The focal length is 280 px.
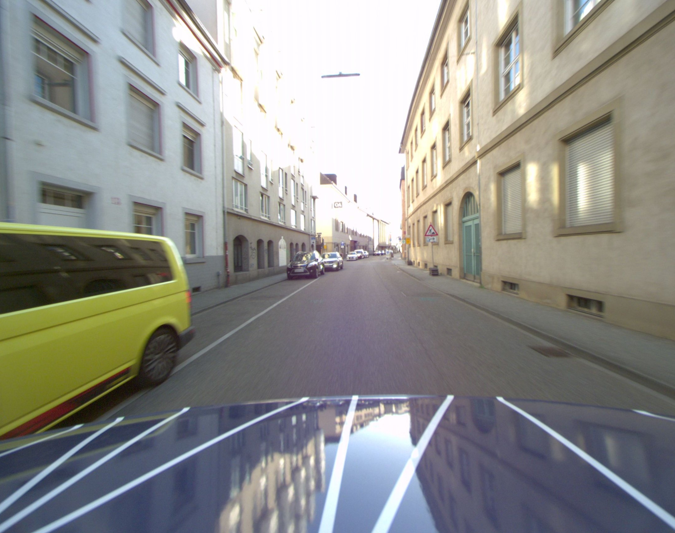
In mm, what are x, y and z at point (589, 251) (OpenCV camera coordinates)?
(5114, -311, 5337)

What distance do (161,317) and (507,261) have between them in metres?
8.90

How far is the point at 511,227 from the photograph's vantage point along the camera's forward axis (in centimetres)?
843

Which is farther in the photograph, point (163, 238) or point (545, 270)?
point (163, 238)

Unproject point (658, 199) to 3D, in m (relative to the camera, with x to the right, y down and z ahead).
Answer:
(4.98, -1.03, 3.97)

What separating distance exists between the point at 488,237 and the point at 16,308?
10722 millimetres

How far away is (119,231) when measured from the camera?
24.4ft

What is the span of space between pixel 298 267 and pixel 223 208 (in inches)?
220

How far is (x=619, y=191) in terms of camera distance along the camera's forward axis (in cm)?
456

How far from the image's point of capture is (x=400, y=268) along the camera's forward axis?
79.3 ft

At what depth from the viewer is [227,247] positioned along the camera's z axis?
43.0ft

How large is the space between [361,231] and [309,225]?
4252 cm

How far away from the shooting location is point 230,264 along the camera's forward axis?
43.9 feet

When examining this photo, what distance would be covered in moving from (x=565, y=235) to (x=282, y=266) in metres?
17.5

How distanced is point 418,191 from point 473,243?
43.3 feet

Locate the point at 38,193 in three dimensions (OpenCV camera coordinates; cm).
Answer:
(-577, -143, 583)

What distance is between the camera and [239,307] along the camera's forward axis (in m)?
9.45

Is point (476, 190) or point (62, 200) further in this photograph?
point (476, 190)

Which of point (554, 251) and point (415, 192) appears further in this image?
point (415, 192)

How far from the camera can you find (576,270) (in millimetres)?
5668

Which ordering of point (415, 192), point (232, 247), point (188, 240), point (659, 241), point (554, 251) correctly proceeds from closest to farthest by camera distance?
point (659, 241) → point (554, 251) → point (188, 240) → point (232, 247) → point (415, 192)

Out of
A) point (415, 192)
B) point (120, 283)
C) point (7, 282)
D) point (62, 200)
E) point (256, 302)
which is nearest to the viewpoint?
point (7, 282)

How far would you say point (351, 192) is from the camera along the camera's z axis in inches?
2510
